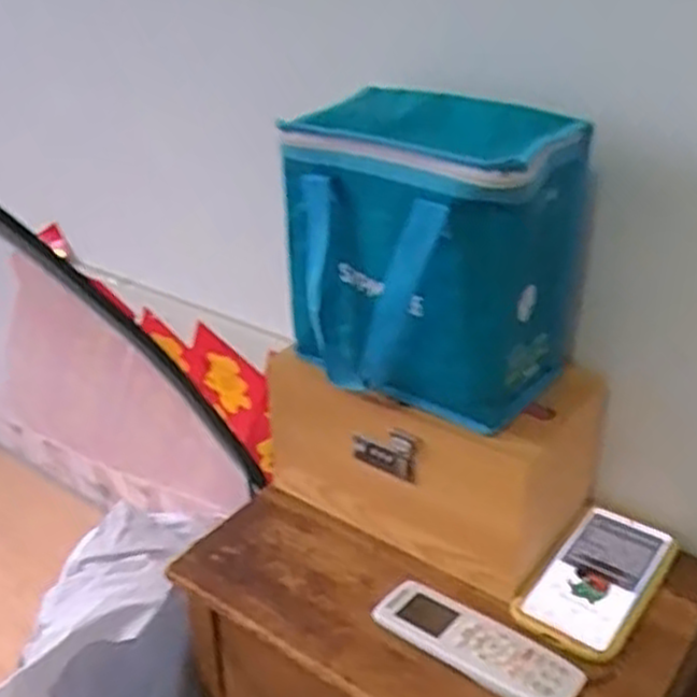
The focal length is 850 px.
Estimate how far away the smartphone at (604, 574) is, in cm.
71.5
